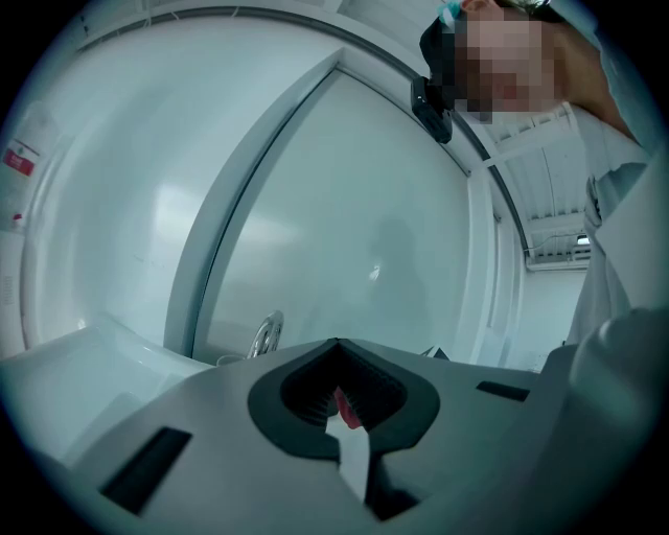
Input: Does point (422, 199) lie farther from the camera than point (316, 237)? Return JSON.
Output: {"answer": true}
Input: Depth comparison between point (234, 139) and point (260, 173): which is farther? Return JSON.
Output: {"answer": "point (260, 173)"}
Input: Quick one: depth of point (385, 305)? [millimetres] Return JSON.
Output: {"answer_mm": 694}
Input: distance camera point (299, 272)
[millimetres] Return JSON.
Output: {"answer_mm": 554}
